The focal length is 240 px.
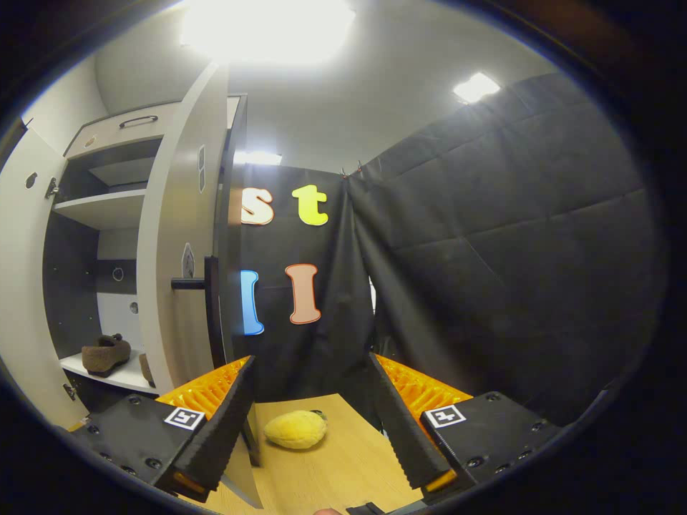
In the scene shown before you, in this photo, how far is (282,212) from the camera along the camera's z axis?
1065 millimetres

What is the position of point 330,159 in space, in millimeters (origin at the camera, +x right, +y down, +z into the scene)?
(-62, -667, 1255)

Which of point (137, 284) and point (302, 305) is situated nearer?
point (137, 284)

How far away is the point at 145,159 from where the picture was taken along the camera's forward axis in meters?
0.406

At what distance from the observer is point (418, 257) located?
34.06 inches

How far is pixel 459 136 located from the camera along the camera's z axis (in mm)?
714

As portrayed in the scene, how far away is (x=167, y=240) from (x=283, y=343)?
3.068 feet

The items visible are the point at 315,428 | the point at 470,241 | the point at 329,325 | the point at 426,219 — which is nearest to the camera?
the point at 315,428

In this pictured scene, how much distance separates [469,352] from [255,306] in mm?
857

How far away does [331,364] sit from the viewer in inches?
39.90

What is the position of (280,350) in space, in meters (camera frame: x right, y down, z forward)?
(-0.270, 0.473, 0.921)

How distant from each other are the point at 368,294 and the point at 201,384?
103.1 centimetres

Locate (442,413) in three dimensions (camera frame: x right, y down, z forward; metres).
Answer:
(0.043, 0.069, 0.065)

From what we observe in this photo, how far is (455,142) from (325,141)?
29.77 inches

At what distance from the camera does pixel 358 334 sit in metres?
1.045

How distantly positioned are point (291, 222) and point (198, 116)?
92.1cm

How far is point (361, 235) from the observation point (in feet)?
3.816

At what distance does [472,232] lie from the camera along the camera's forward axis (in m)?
0.678

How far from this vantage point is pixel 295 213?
3.591 ft

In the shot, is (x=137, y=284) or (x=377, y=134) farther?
(x=377, y=134)

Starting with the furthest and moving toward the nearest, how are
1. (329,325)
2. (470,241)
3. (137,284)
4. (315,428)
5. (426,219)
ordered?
(329,325)
(426,219)
(470,241)
(315,428)
(137,284)

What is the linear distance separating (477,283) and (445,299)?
5.62 inches
